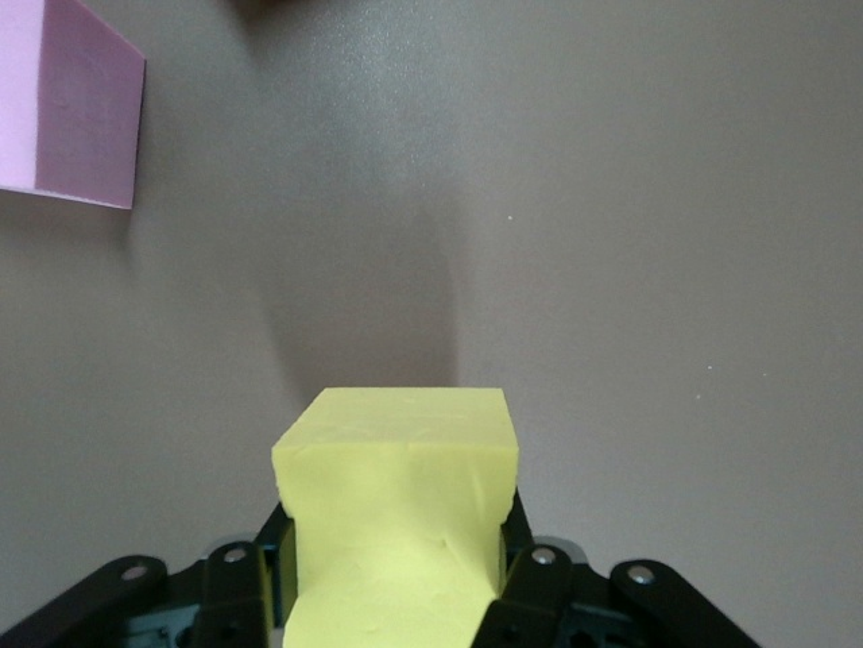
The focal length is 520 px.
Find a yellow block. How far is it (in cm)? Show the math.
Location: (397, 478)
Endpoints: (294, 517), (504, 517)
Size in the image = 504 − 294 = 210 px
Actual size ≈ 5.3 cm
Depth = focal length × actual size ÷ size in the image = 520 × 5.3 ÷ 210 = 13.1 cm
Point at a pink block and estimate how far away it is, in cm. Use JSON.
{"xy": [70, 73], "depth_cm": 16.4}
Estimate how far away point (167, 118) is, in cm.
21.1
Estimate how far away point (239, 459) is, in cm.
23.3
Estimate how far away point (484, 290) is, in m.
0.232
